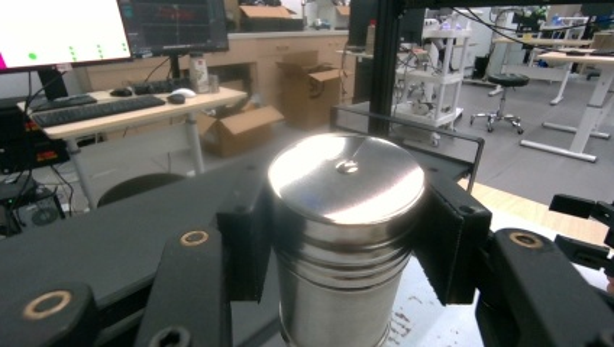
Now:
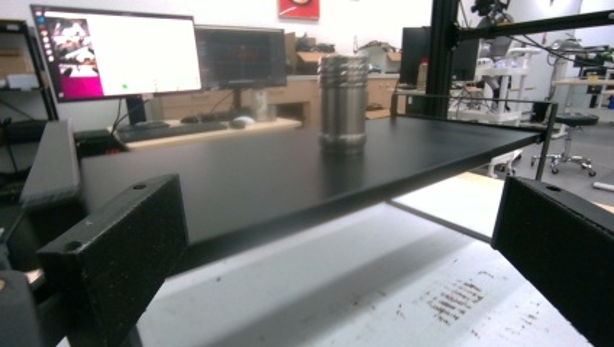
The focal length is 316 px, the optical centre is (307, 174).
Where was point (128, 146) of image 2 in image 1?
[46, 132]
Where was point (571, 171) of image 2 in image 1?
[503, 129]
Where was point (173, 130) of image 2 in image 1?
[101, 109]
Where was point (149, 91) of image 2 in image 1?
[66, 61]
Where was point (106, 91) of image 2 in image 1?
[9, 63]
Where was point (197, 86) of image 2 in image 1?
[125, 53]
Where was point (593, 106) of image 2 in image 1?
[526, 61]
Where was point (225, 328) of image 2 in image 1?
out of view
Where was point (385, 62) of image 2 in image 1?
[335, 17]
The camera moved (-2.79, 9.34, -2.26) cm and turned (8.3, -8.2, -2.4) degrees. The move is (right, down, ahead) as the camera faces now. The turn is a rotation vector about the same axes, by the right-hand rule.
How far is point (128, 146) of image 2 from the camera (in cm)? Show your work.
Match in image 1: (46, 132)
Lens distortion: small
With the camera's turn undone = (46, 132) rotated by (-8.3, 8.2, 2.4) degrees = (117, 171)
Parallax in y = 171 - 146 = 25 px
Pixels from centre = 171 - 174 = -3 px
Depth = (focal length * move down - pixels from centre * move ahead) / parallax = (316 * 9.34 - (-3) * (-2.26)) / 25 = (2951.44 - 6.78) / 25 = 2944.66 / 25 = 117.8 cm
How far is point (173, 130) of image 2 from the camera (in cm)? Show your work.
Match in image 1: (101, 109)
Lens distortion: small
With the camera's turn undone = (101, 109) rotated by (-8.3, 8.2, 2.4) degrees = (165, 152)
Parallax in y = 152 - 130 = 22 px
Pixels from centre = 152 - 174 = -22 px
Depth = (focal length * move down - pixels from centre * move ahead) / parallax = (316 * 9.34 - (-22) * (-2.26)) / 22 = (2951.44 - 49.72) / 22 = 2901.72 / 22 = 131.9 cm
